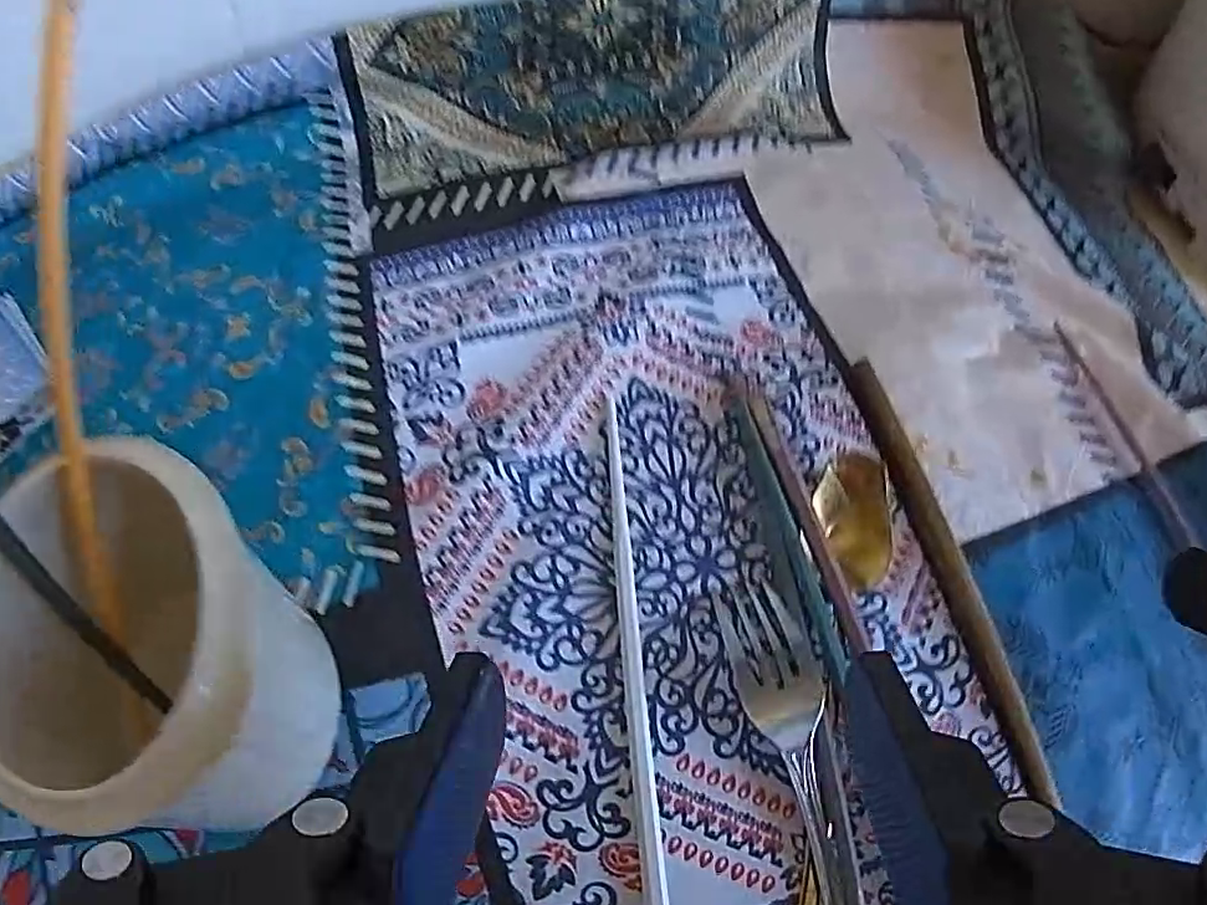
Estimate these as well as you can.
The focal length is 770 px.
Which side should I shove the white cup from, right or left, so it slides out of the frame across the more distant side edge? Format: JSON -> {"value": "left"}
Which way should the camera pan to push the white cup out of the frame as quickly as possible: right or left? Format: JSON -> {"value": "right"}
